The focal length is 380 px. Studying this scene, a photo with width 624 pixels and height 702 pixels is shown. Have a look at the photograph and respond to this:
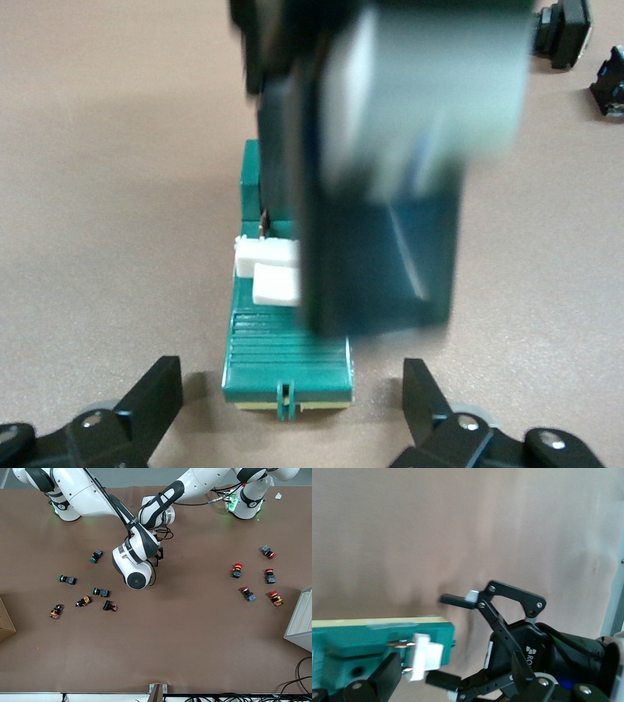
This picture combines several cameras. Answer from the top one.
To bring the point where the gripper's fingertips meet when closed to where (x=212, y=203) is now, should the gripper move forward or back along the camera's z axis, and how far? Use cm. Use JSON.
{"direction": "forward", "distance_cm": 4.2}

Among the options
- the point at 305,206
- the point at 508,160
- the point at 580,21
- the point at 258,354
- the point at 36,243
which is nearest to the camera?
the point at 305,206

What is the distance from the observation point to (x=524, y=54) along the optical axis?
70 millimetres

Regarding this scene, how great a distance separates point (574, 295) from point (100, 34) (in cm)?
39.1

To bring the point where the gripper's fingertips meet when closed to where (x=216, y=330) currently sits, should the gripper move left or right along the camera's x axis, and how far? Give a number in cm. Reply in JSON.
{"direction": "left", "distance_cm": 3.2}

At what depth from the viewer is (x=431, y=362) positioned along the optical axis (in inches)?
6.05

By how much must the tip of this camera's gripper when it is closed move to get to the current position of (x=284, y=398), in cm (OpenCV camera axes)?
(0.0, -0.9, -3.9)

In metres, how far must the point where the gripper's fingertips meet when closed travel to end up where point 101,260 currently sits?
0.110

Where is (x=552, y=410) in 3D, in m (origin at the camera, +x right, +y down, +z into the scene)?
(0.090, 0.065, 0.142)

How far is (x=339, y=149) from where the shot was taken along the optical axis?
75mm

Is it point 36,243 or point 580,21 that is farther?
point 580,21

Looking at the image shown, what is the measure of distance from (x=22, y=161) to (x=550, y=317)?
0.300 m

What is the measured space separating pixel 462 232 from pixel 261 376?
125mm

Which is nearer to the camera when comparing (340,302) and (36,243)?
(340,302)

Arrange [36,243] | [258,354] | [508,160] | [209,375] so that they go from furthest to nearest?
[508,160] → [36,243] → [209,375] → [258,354]

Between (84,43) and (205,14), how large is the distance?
104 mm

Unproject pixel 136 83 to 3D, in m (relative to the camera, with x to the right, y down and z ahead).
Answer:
(-0.131, -0.114, 0.276)

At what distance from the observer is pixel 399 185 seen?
8.0 cm

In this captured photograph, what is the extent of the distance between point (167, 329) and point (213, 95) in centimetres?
17.2

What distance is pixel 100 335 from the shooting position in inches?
6.45

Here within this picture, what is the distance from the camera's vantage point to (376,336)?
0.322 ft

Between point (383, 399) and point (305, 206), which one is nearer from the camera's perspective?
point (305, 206)

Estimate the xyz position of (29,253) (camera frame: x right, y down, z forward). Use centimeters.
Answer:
(-14.4, 0.8, 18.9)

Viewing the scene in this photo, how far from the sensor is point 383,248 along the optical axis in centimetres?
8.7

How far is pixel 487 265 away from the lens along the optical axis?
0.590 feet

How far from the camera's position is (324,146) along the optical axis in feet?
0.246

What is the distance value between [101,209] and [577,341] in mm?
239
